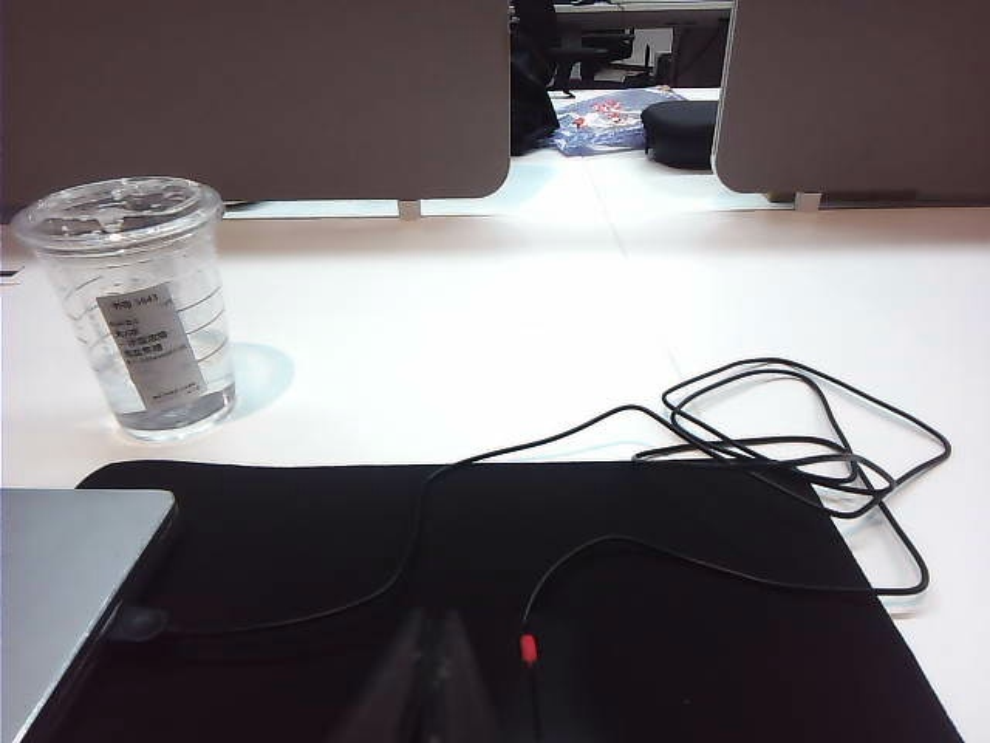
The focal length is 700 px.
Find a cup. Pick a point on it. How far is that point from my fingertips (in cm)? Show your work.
Where the fingertips would meet: at (438, 643), depth ≈ 9.6 cm
Cup: at (126, 246), depth ≈ 33.0 cm
Ahead = object depth - fingertip depth = 33.0 - 9.6 = 23.4 cm
Right of the fingertips ≈ -16.7 cm
Down from the fingertips ≈ -9.4 cm
Straight-line distance = √(ahead² + right² + down²) = √(23.4² + (-16.7)² + (-9.4)²) = 30.2 cm
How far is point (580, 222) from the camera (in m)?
0.710
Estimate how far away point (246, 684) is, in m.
0.251
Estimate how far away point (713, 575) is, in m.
0.293
